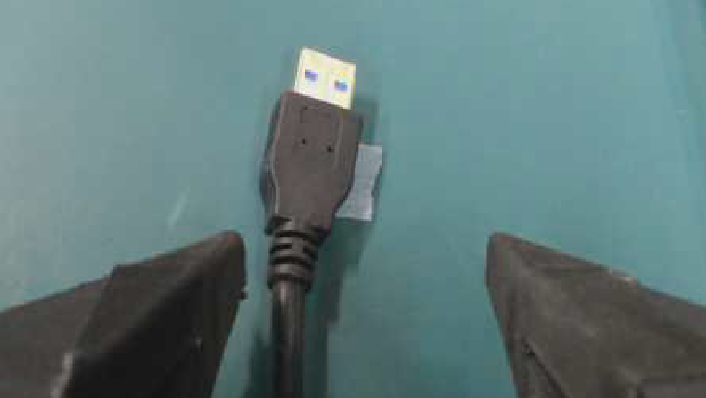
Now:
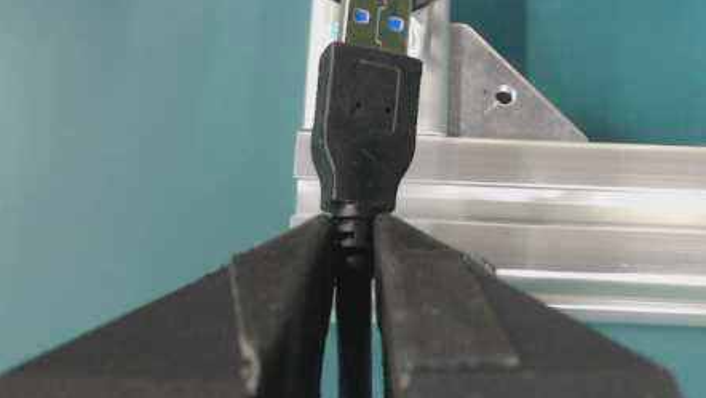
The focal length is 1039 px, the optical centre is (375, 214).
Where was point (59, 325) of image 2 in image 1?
out of view
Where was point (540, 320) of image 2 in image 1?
on the gripper
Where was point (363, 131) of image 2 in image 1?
moved
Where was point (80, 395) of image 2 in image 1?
on the gripper
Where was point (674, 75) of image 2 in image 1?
out of view
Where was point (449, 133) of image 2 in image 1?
out of view
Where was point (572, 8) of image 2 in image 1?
out of view
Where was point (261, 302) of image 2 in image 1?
on the gripper
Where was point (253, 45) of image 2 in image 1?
out of view
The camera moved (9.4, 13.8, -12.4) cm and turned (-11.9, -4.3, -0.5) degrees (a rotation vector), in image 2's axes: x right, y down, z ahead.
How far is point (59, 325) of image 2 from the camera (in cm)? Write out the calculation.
Same point in image 1: out of view, so can't triangulate
Depth by eye ≈ 22.3 cm
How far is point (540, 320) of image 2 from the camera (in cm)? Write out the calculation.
Same point in image 1: it moves with the camera, so can't triangulate
Depth by eye ≈ 9.6 cm
